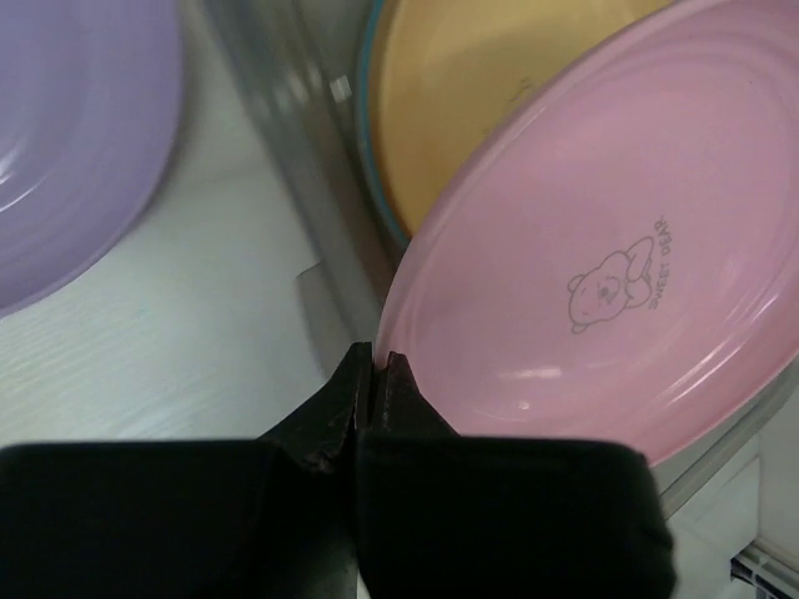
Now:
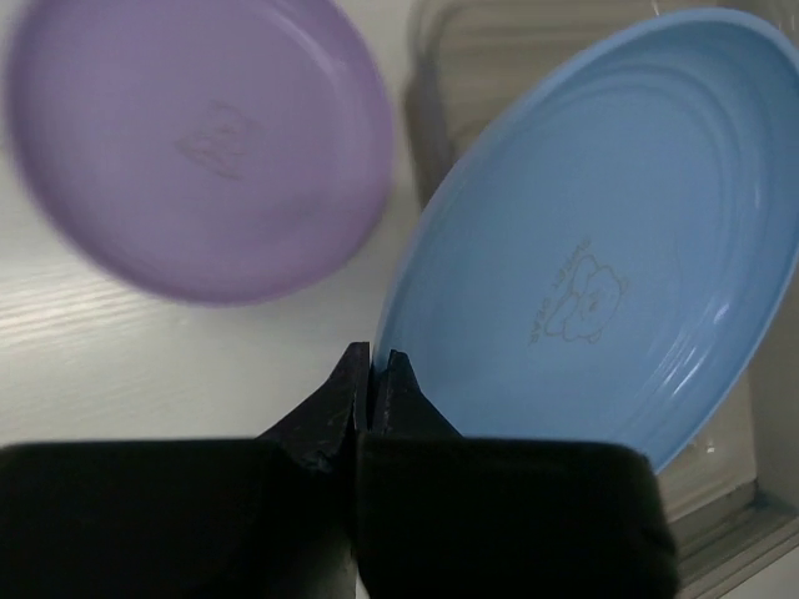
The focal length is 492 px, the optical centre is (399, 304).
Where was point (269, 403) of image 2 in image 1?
[120, 410]
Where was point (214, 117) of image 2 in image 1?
out of view
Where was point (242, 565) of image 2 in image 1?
on the gripper
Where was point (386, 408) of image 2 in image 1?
on the gripper
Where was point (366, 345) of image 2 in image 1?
on the gripper
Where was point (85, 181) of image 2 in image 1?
out of view
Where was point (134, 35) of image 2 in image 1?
out of view
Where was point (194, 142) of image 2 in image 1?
out of view
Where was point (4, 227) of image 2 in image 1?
out of view
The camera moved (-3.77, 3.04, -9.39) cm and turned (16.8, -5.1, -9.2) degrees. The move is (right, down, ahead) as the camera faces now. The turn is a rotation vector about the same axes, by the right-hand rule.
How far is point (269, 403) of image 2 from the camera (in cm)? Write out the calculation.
In image 1: (120, 410)
Lens distortion: small
Without the rotation = (120, 410) rotated by (-16.8, 5.1, 9.2) degrees = (126, 518)
Parallax in x = 126 − 269 = -143 px
Pixels from centre = 126 − 399 = -273 px
Depth = (focal length × move right − pixels from centre × move ahead) / parallax = (492 × (-3.77) − (-273) × (-9.39)) / (-143) = (-1854.84 − 2563.47) / (-143) = -4418.31 / (-143) = 30.9 cm
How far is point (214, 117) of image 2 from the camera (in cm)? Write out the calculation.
In image 1: out of view, so can't triangulate
Estimated depth ≈ 28.3 cm
